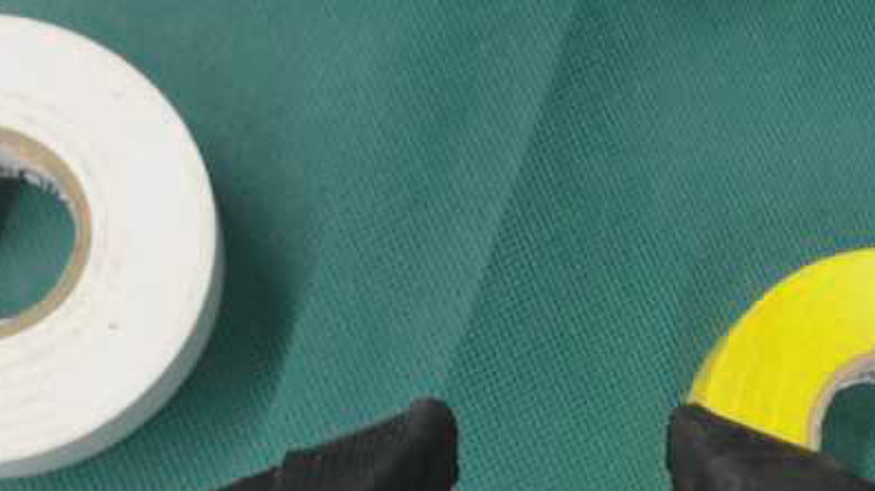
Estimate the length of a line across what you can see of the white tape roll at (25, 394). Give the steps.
True size: about 7.2 cm
Edge pixels: (67, 32), (67, 463)
Size in the image = 463 - 32 = 431 px
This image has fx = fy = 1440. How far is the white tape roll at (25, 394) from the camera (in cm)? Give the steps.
Depth = focal length * true size / size in the image = 1440 * 7.2 / 431 = 24.1 cm
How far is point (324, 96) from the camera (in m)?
0.27
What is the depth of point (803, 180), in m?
0.28
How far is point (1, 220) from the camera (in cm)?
25.1
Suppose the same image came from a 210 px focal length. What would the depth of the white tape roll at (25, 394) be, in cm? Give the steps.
Depth = focal length * true size / size in the image = 210 * 7.2 / 431 = 3.5 cm
